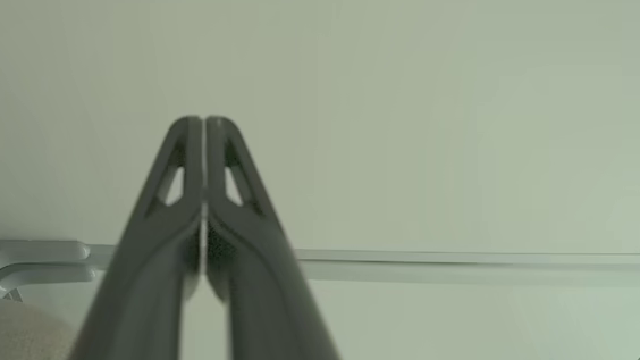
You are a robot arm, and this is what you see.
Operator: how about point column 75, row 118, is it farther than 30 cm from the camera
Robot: Yep.
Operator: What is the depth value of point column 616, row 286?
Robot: 95.9 cm.
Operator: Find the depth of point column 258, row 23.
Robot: 60.2 cm.
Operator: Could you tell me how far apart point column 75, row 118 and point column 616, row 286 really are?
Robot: 83.4 cm.
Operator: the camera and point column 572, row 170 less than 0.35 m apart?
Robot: Nope.
